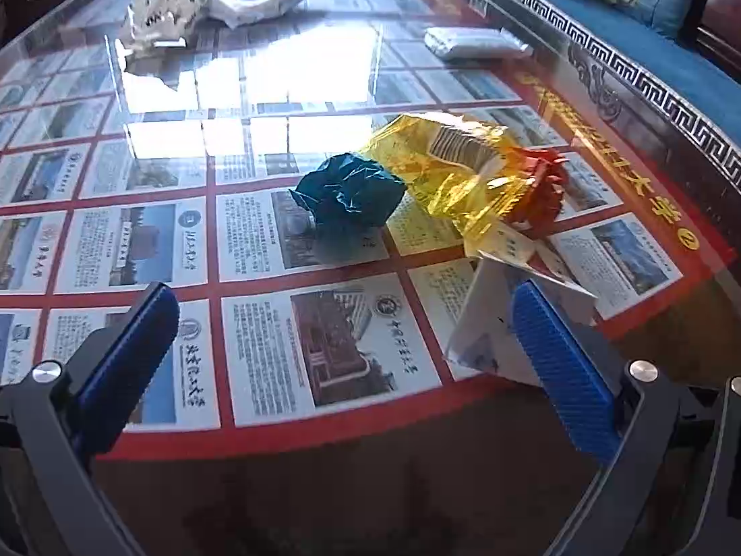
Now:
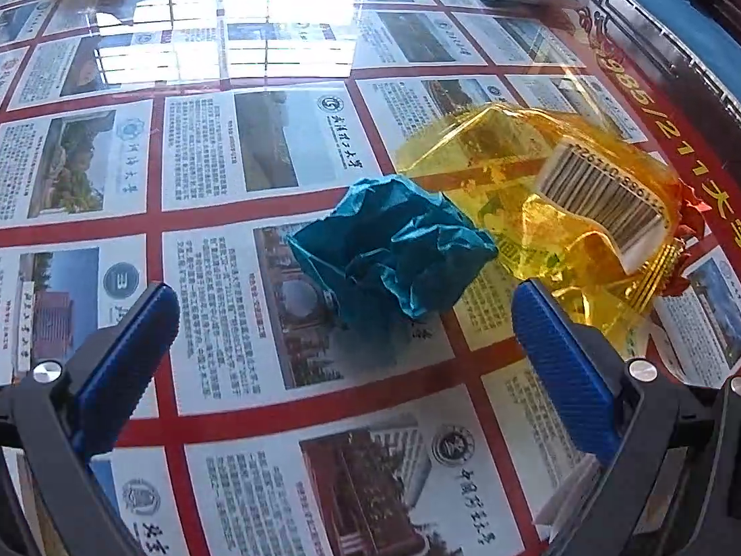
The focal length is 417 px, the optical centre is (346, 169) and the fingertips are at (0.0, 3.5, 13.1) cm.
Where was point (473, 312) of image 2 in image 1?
[404, 236]
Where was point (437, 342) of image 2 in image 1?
[378, 248]
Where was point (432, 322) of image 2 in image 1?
[375, 237]
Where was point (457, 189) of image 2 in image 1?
[395, 167]
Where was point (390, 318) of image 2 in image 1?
[346, 230]
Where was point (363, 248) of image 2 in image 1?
[327, 184]
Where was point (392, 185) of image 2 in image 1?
[346, 155]
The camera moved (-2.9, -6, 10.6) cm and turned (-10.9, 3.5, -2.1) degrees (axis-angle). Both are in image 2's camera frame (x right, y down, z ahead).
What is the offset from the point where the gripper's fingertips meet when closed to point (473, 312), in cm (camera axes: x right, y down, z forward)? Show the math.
Same point in image 1: (404, 236)
Lens distortion: small
With the camera's turn undone = (404, 236) rotated by (10.9, -3.5, 2.1) degrees = (377, 157)
Disparity in y = 157 − 312 = -155 px
Pixels from centre = 157 − 169 = -12 px
Depth = (focal length × move down − pixels from centre × move ahead) ÷ disparity = (417 × (-6) − (-12) × 10.6) ÷ (-155) = (-2502 − (-127.2)) ÷ (-155) = -2374.8 ÷ (-155) = 15.3 cm
Right of the camera ≈ 5.1 cm
Down from the camera ≈ 5.7 cm
From the fingertips = (right, down, depth) − fingertips = (5.1, 5.7, 15.3) − (0.0, 3.5, 13.1) = (5.1, 2.2, 2.2) cm
Is that point where the fingertips would close? no
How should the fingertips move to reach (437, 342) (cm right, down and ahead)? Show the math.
Same point in image 1: (378, 248)
Lens distortion: large, but it mostly cancels out here
With the camera's turn undone = (378, 248) rotated by (10.9, -3.5, 2.1) degrees = (351, 168)
Disparity in y = 168 − 342 = -174 px
Pixels from centre = 168 − 169 = -1 px
Depth = (focal length × move down − pixels from centre × move ahead) ÷ disparity = (417 × (-6) − (-1) × 10.6) ÷ (-174) = (-2502 − (-10.6)) ÷ (-174) = -2491.4 ÷ (-174) = 14.3 cm
Right of the camera ≈ 3.4 cm
Down from the camera ≈ 6.4 cm
From the fingertips = (right, down, depth) − fingertips = (3.4, 6.4, 14.3) − (0.0, 3.5, 13.1) = (3.4, 2.9, 1.2) cm
Is that point where the fingertips would close? no
